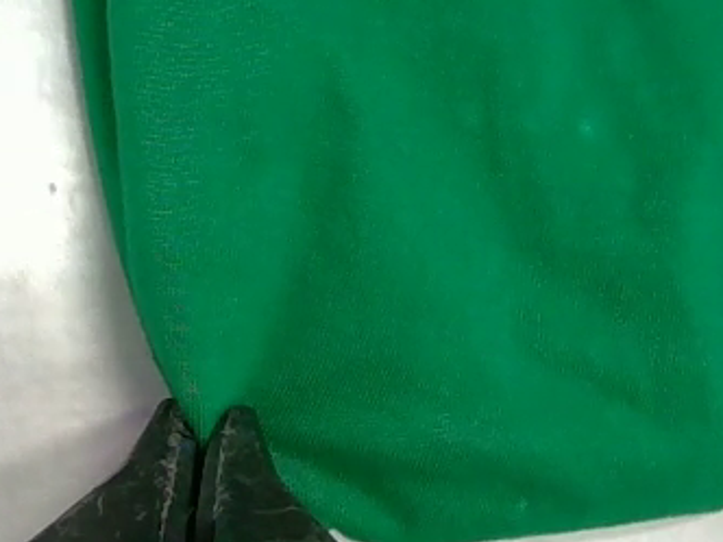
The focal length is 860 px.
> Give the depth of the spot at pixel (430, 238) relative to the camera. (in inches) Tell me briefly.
Looks like 6.2in.
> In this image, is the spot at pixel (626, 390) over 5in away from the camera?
Yes.
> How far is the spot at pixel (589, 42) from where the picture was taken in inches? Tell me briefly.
The camera is 6.9in from the spot at pixel (589, 42).
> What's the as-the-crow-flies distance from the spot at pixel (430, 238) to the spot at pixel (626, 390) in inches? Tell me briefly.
Roughly 2.1in.
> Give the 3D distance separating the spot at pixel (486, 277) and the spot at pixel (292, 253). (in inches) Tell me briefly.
Around 1.5in, point to point.
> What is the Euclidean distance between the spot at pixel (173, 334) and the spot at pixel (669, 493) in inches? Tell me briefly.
Roughly 4.4in.
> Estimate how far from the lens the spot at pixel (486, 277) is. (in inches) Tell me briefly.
I'd estimate 6.5in.
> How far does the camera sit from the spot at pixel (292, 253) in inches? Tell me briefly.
Maybe 5.9in.
